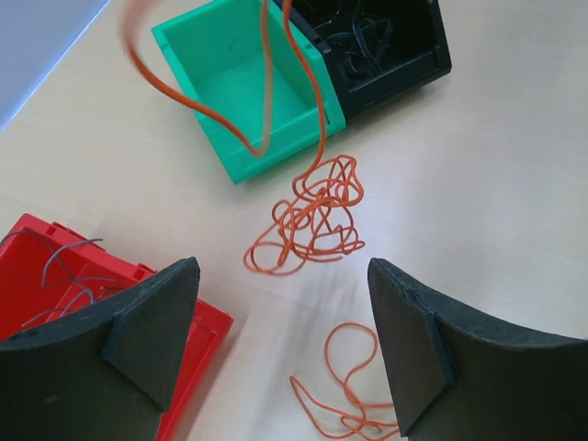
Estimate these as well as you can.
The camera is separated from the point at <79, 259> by 32.8cm.
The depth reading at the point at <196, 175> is 37.2cm.
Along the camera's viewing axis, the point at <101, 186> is 38.3cm out.
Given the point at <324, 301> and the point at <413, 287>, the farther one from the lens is the point at <324, 301>.
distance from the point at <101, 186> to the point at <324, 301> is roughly 26.9cm
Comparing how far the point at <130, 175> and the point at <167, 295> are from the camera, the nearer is the point at <167, 295>.
